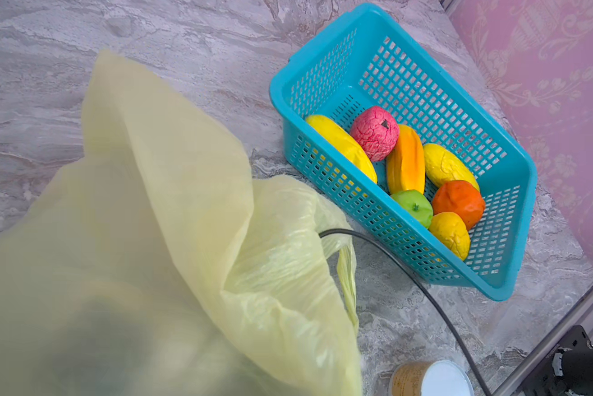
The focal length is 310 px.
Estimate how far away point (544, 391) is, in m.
0.466
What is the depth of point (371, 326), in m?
0.388
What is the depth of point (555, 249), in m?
0.613
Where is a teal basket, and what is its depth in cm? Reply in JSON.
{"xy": [363, 66], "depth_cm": 48.6}
